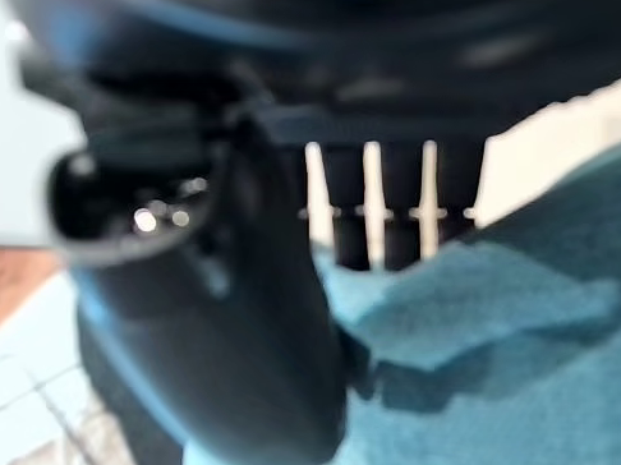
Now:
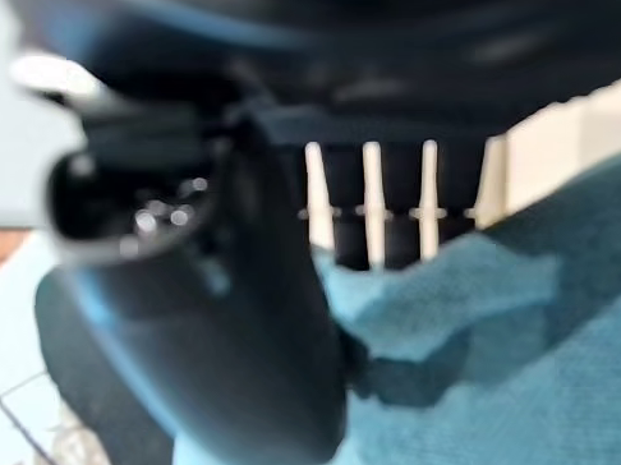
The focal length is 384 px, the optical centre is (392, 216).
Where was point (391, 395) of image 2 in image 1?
moved
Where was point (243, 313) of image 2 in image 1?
on the gripper
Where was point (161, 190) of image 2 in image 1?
on the gripper
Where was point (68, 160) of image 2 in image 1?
on the gripper
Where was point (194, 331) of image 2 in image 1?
on the gripper
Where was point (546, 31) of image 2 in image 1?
on the gripper
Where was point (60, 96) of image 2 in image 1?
on the gripper
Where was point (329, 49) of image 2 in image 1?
on the gripper
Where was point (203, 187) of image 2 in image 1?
on the gripper
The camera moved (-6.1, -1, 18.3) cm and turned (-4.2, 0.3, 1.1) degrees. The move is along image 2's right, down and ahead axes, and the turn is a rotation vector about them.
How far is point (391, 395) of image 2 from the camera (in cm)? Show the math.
Match in image 1: it moved, so can't triangulate
Estimated depth ≈ 10.0 cm
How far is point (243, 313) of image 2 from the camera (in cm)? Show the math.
Match in image 1: it moves with the camera, so can't triangulate
Estimated depth ≈ 6.4 cm
